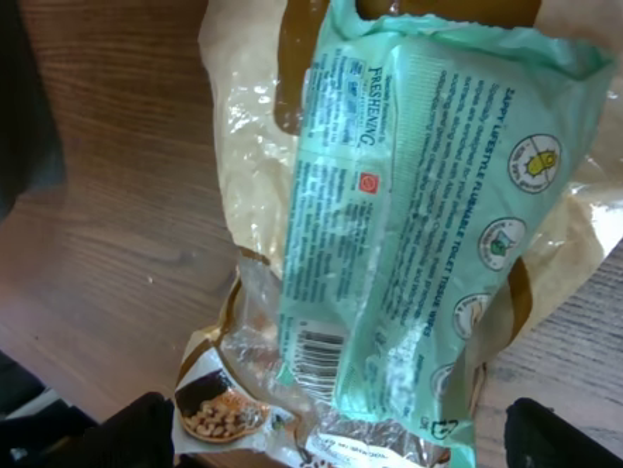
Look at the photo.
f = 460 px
Would cropping away the left half of this picture keep the teal wipes packet near <426, 212> in view? Format: JSON
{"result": "yes"}
Asked to hand over the right-hand one of the two as seen in the picture, which would you give, the teal wipes packet near <426, 212> or the tan pouch? Format: JSON
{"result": "the teal wipes packet"}
